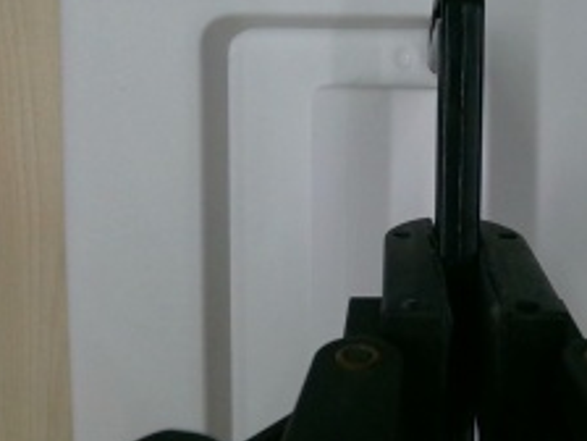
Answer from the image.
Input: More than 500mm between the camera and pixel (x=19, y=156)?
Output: Nope.
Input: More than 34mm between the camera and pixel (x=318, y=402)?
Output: Yep.
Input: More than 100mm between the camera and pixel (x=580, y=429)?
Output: Nope.
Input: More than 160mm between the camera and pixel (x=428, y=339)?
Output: Nope.
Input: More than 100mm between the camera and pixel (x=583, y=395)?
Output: Nope.
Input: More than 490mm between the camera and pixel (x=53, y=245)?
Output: Nope.
